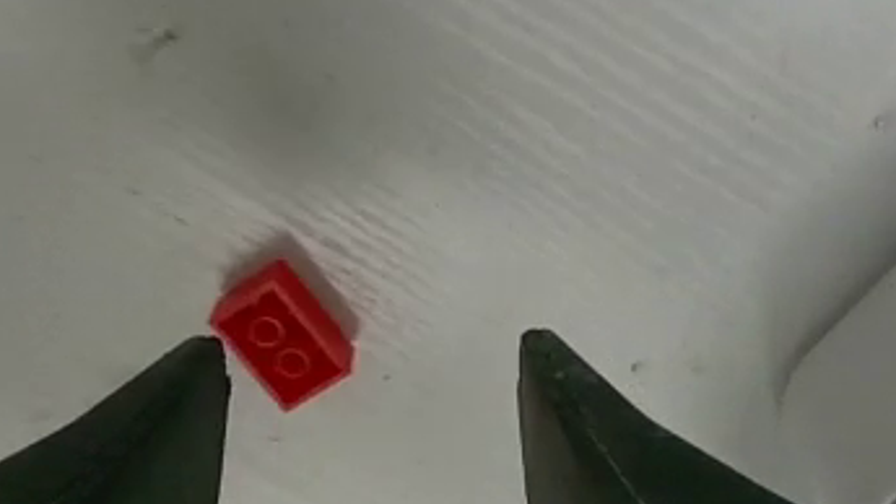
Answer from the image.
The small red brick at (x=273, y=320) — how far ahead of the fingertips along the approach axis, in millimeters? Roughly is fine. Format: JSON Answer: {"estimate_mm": 26}
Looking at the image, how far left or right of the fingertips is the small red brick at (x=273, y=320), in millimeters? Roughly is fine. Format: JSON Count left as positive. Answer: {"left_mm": 19}
